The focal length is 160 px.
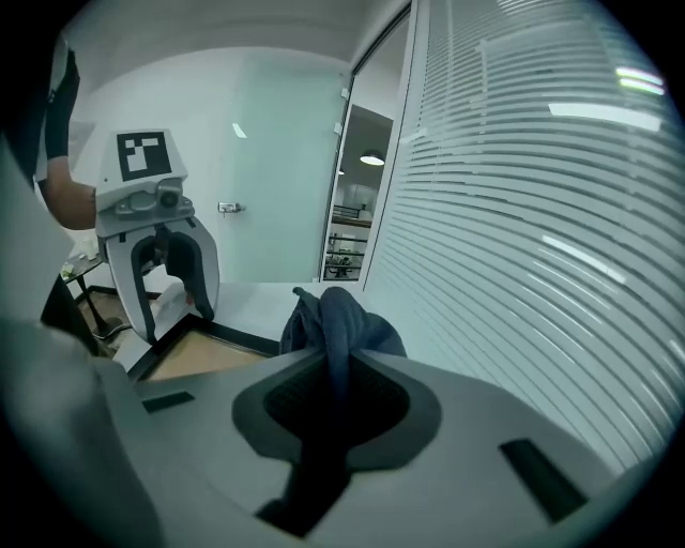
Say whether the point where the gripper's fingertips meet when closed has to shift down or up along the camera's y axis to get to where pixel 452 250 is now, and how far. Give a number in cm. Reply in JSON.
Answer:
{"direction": "up", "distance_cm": 9.6}

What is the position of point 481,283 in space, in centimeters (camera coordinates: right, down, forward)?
(24.3, 2.1, 23.5)

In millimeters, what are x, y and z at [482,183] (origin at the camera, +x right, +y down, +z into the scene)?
(261, -167, 226)

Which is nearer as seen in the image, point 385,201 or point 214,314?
point 214,314

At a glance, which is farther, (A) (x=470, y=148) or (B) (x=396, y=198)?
(B) (x=396, y=198)

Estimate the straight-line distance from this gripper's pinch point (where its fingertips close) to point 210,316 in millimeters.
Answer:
120

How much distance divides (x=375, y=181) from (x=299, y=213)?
2.421m

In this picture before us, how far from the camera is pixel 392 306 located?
467 mm

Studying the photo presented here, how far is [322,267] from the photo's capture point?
153.1 cm

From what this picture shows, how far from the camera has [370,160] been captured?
100.58 inches

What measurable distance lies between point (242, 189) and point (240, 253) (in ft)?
1.727

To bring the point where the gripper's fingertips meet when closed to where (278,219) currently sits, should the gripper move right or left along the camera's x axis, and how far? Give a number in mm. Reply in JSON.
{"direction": "left", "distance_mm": 533}

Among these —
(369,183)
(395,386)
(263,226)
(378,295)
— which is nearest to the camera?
(395,386)

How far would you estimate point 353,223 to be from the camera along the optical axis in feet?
6.015

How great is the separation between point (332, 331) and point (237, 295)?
151 millimetres

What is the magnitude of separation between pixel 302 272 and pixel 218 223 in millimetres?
850

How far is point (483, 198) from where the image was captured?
8.99 inches

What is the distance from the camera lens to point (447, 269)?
0.999ft

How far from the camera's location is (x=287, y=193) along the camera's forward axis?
118.1 centimetres

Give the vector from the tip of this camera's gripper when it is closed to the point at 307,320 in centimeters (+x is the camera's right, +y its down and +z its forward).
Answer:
(-2.0, -1.6, 0.9)

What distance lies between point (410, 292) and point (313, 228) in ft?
3.740

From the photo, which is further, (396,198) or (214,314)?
(396,198)

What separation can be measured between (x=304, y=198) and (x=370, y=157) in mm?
2090

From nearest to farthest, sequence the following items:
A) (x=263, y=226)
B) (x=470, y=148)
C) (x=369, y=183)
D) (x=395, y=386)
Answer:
1. (x=395, y=386)
2. (x=470, y=148)
3. (x=263, y=226)
4. (x=369, y=183)

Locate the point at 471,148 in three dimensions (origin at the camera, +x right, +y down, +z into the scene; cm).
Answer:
(26.4, -25.6, 23.1)

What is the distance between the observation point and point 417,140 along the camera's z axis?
363 millimetres

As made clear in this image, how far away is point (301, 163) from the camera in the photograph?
111.6 centimetres
